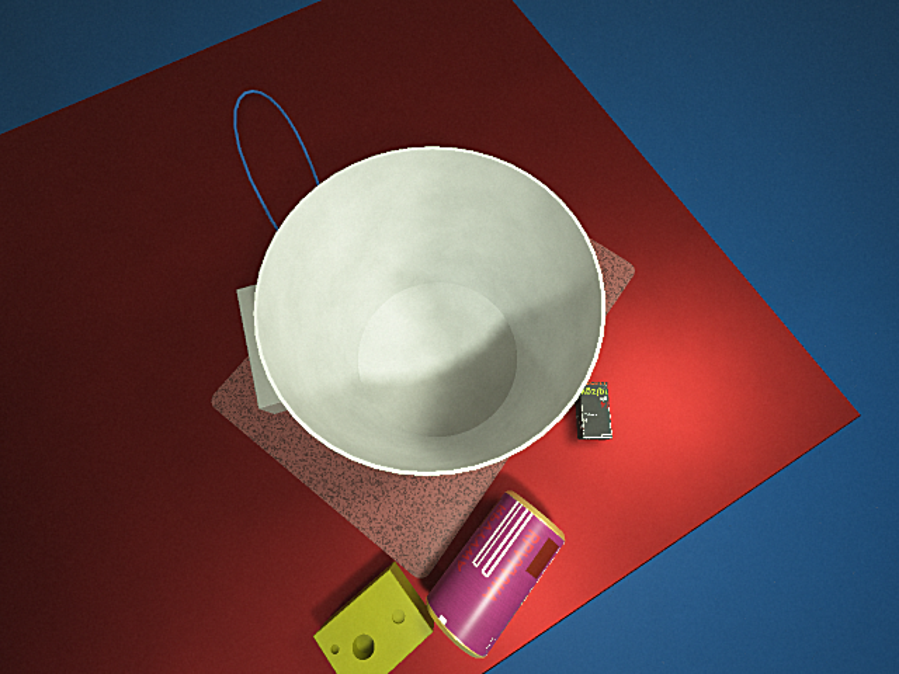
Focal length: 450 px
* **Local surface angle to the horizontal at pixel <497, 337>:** 0°
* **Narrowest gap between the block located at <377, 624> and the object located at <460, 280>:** 10 centimeters
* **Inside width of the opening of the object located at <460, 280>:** 24 centimeters
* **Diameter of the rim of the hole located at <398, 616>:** 1 centimeter
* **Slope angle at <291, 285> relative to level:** 84°
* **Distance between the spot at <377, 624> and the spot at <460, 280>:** 34 centimeters
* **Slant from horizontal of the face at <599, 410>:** 0°
